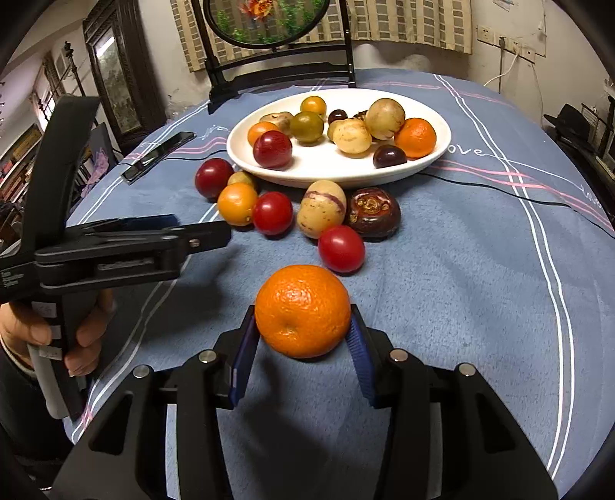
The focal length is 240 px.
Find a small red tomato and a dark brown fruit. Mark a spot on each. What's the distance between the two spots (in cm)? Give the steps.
Small red tomato: pixel (341, 248), depth ≈ 13.6 cm
Dark brown fruit: pixel (374, 212), depth ≈ 15.4 cm
Offset in the image plane ≈ 3.6 cm
Depth offset = 15.4 - 13.6 = 1.8 cm
Distance = sqrt(offset in the image plane^2 + depth offset^2) = sqrt(3.6^2 + 1.8^2) = 4.0 cm
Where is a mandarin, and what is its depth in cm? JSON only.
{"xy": [304, 310], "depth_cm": 9.6}
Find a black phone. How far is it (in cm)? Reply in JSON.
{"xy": [158, 156], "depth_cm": 34.1}
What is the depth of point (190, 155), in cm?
31.1
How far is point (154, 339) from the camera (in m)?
0.14
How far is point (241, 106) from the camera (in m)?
0.43
